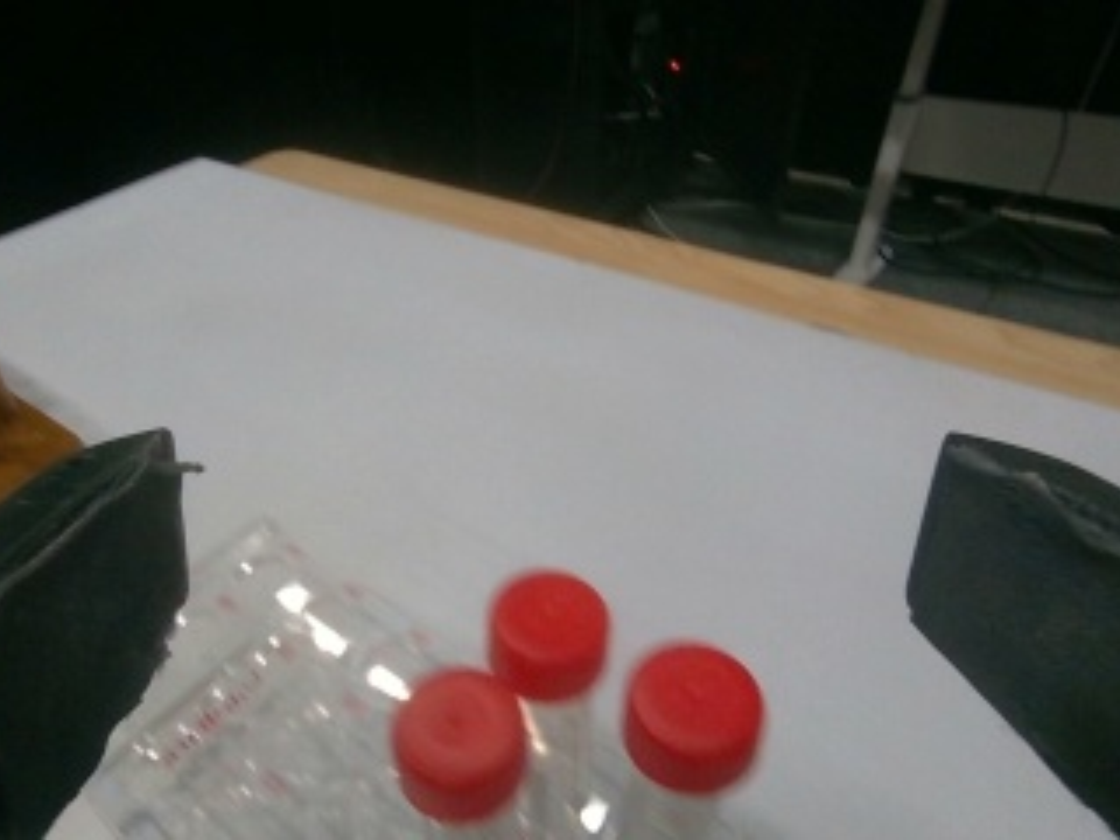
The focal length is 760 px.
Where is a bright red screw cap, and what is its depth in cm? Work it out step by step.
Pixel: (460, 726)
Opposite edges: (393, 745), (523, 745)
Span in the image = 523 − 393 = 130 px
Physical span ≈ 1.9 cm
Distance from the camera = focal length × physical span ÷ span in the image = 760 × 1.9 ÷ 130 = 11.1 cm
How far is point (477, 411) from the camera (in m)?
0.379
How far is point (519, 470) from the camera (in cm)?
34.4
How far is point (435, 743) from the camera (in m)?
0.112
